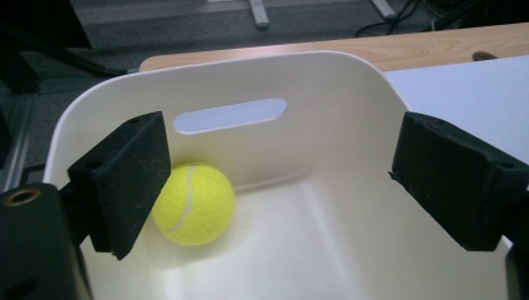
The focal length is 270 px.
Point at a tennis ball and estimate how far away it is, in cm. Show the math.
Pixel: (194, 209)
Edges: (177, 243), (214, 169)
Size in pixels = √((214 - 177)² + (243 - 169)²) = 83 px
Real size ≈ 6.6 cm
Distance = focal length × real size / size in pixels = 270 × 6.6 / 83 = 21.5 cm
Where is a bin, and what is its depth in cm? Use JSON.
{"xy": [331, 236], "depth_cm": 24.9}
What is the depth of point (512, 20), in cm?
123.6
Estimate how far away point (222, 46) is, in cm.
140.4
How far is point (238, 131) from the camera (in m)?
0.216
